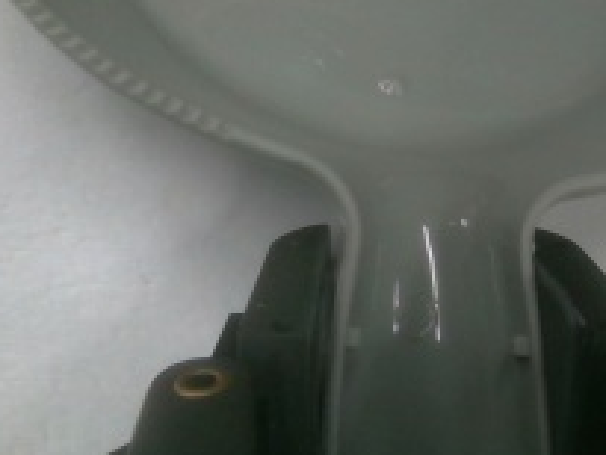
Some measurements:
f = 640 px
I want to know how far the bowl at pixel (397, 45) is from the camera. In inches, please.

approximately 4.9 inches

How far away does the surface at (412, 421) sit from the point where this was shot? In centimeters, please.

approximately 7.7 centimeters

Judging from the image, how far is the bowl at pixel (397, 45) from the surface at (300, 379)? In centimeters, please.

approximately 7.7 centimeters

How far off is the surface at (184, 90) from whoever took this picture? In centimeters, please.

approximately 9.7 centimeters

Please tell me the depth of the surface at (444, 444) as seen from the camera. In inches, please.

approximately 3.0 inches

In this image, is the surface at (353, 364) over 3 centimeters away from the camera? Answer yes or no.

yes

